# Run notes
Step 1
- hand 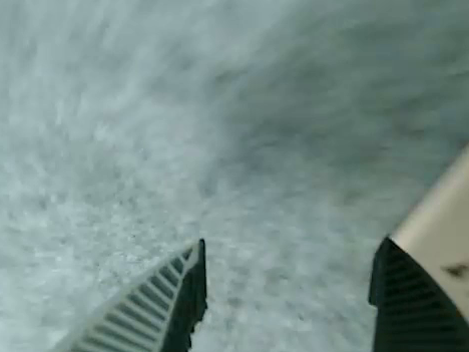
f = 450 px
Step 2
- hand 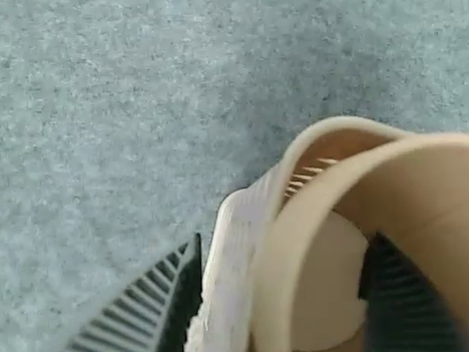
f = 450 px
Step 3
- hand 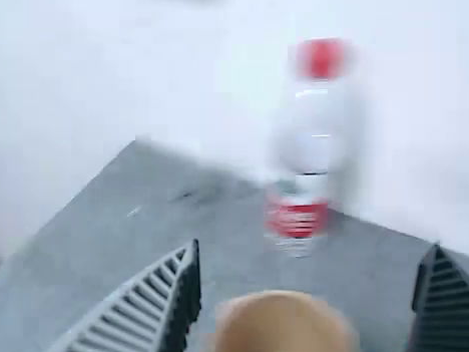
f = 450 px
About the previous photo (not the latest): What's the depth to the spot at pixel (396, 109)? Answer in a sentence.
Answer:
The distance from the camera to the spot at pixel (396, 109) is 21 centimeters.
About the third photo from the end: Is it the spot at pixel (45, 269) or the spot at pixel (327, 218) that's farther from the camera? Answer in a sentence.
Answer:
Of the pair the spot at pixel (45, 269) and the spot at pixel (327, 218), the one farther out is the spot at pixel (45, 269).
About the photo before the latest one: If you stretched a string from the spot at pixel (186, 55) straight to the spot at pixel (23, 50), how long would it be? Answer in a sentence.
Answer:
The actual distance between the spot at pixel (186, 55) and the spot at pixel (23, 50) is close to 7 centimeters.
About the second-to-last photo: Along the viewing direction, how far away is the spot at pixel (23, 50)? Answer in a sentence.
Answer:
The distance from the camera to the spot at pixel (23, 50) comes out to 21 centimeters.
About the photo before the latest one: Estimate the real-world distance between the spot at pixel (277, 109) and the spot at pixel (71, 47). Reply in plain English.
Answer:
Straight-line distance, the spot at pixel (277, 109) to the spot at pixel (71, 47): 10 centimeters.
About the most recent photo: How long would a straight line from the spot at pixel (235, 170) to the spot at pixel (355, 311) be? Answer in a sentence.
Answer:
A string stretched from the spot at pixel (235, 170) to the spot at pixel (355, 311) would measure 18 centimeters.
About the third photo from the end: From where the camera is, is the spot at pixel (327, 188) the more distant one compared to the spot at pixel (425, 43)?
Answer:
yep
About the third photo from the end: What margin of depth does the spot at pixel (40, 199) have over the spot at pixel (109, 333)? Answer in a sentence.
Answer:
Seen from the camera, the spot at pixel (40, 199) lies further off than the spot at pixel (109, 333) by about 8 centimeters.
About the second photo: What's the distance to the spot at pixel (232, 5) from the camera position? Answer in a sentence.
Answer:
The depth of the spot at pixel (232, 5) is 20 centimeters.
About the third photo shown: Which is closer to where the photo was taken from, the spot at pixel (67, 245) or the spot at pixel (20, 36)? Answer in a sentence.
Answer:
Checking the spot at pixel (67, 245) against the spot at pixel (20, 36), the one with less depth is the spot at pixel (67, 245).
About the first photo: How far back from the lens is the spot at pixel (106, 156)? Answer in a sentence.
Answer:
The distance from the camera to the spot at pixel (106, 156) is 17 centimeters.
